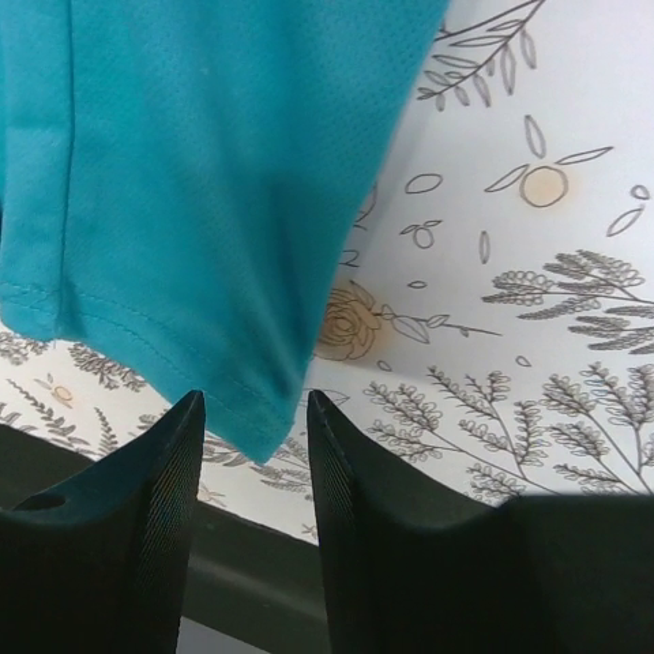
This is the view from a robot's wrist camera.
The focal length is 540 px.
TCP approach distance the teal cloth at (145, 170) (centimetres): 4.1
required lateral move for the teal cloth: left
